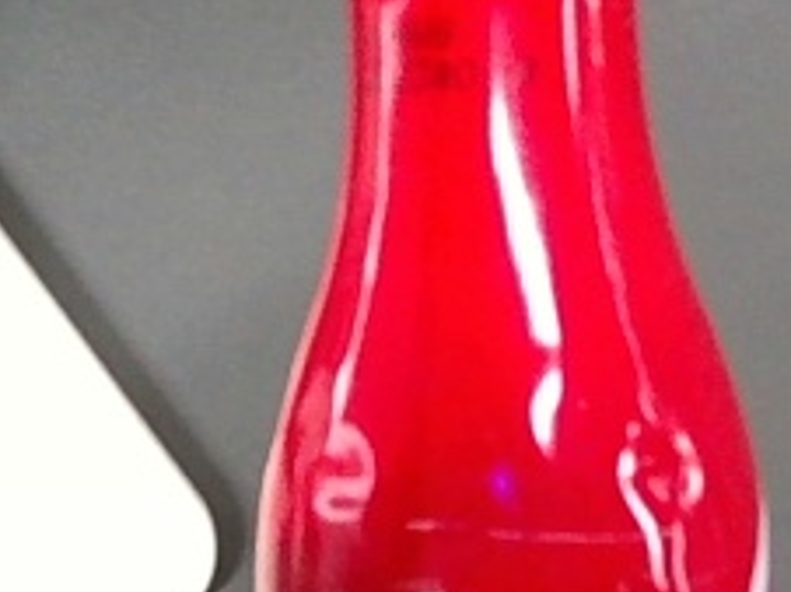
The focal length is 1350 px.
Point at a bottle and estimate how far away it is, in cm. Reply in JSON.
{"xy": [509, 513], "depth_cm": 11.4}
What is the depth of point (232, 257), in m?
0.47
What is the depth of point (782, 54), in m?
0.47
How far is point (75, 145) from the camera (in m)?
0.46
